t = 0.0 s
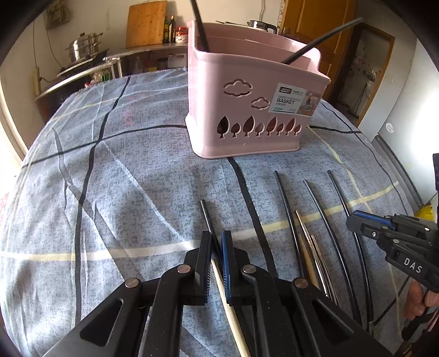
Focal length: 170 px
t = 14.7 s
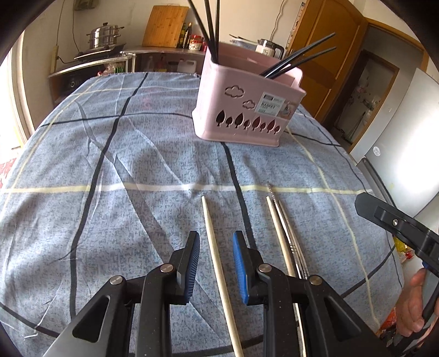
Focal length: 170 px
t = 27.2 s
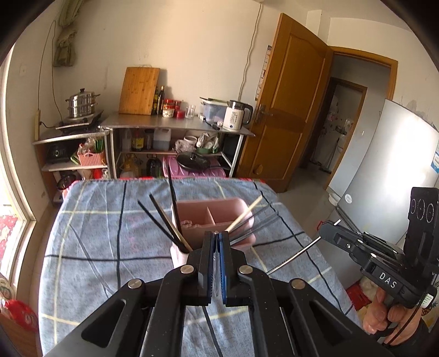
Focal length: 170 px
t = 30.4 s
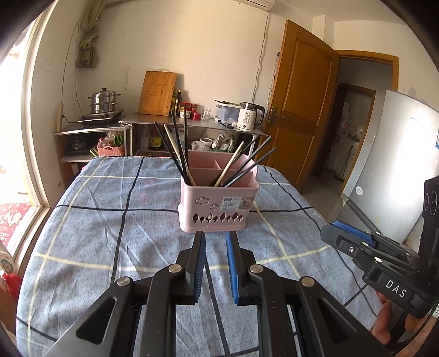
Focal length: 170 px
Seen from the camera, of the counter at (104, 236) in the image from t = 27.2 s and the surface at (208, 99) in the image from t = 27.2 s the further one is the surface at (208, 99) in the image from t = 27.2 s.
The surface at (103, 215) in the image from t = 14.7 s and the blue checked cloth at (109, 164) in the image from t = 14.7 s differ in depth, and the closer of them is the surface at (103, 215) in the image from t = 14.7 s.
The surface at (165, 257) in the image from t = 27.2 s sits 34.9 cm from the camera.
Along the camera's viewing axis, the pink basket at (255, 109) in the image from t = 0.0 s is 14.6 cm out.
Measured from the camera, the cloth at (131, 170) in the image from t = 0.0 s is 15.6 cm away.
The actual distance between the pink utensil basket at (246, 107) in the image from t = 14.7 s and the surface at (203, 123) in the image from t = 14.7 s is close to 6.5 cm.
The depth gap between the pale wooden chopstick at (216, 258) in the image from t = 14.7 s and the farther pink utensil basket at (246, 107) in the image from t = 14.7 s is 7.5 cm.
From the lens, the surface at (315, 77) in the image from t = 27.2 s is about 119.7 cm away.
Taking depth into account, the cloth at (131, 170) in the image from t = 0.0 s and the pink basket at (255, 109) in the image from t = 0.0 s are 13.7 cm apart.
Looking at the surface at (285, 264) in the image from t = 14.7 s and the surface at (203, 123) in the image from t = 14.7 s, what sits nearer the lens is the surface at (285, 264) in the image from t = 14.7 s.
